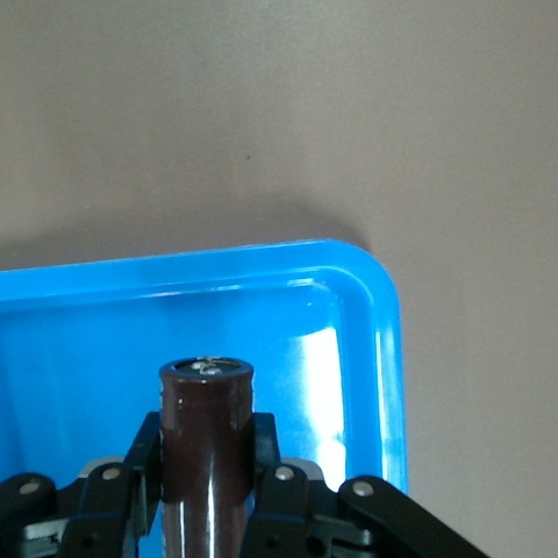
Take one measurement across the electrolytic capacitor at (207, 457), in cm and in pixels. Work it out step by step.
Physical span ~ 2.8 cm
Endpoints: (161, 457), (254, 457)
Span in the image = 254 - 161 = 93 px
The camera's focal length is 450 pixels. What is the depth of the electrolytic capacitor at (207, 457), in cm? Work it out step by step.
Distance = focal length * physical span / span in the image = 450 * 2.8 / 93 = 13.5 cm
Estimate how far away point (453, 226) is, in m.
0.230
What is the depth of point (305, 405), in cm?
24.8
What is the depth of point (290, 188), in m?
0.232
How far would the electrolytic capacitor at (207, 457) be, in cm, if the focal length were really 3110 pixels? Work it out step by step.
Distance = focal length * physical span / span in the image = 3110 * 2.8 / 93 = 93.6 cm
